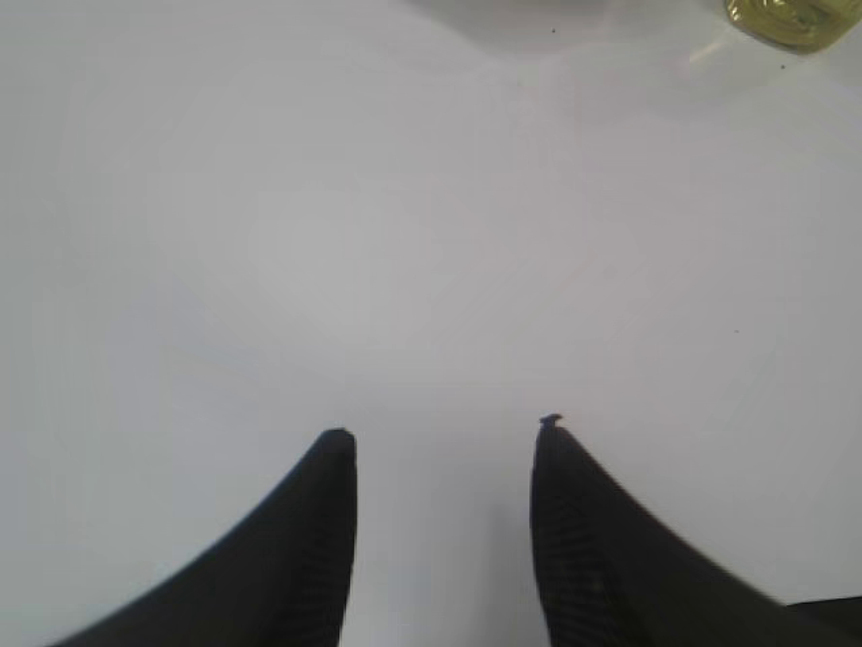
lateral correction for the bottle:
right
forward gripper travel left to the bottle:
9.7 in
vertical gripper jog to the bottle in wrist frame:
3.2 in up
